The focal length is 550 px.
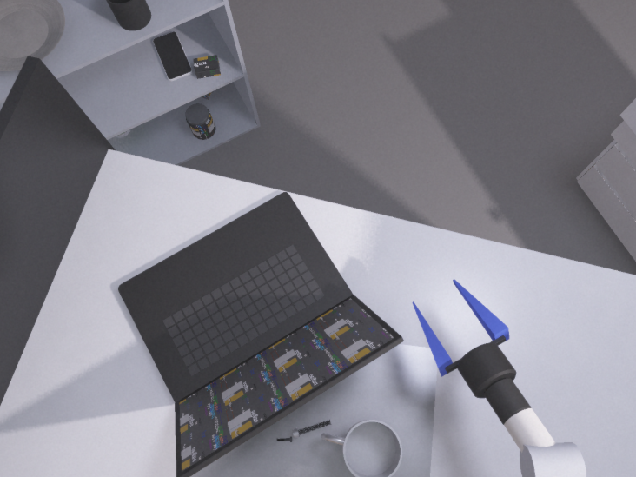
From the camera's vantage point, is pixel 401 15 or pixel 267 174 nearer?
pixel 267 174

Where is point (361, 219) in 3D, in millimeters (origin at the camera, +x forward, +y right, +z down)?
(1027, 80, -35)

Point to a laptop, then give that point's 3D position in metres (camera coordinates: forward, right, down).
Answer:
(249, 328), at (0.959, -0.118, 0.156)

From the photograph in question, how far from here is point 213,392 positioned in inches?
35.08

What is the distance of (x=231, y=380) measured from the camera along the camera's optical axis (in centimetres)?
89.9

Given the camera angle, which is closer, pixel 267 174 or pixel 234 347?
pixel 234 347

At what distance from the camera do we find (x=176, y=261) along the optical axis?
3.284 ft

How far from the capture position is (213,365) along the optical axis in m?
0.942

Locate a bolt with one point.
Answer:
(309,428)

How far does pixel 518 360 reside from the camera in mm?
939

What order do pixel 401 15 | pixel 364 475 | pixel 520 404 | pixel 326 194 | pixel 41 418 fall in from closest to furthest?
pixel 520 404
pixel 364 475
pixel 41 418
pixel 326 194
pixel 401 15

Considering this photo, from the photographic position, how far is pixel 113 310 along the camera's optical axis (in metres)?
0.989

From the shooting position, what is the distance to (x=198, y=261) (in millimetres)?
1000

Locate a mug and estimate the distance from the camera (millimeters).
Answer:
(370, 450), 899 millimeters

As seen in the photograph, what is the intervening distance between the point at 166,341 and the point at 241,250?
202 mm

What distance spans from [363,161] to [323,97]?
0.862 ft

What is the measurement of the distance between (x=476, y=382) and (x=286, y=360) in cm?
29.1

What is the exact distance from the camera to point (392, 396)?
928 mm

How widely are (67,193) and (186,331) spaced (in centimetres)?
32.4

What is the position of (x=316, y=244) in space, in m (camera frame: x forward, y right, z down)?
(1.002, -0.002, 0.011)
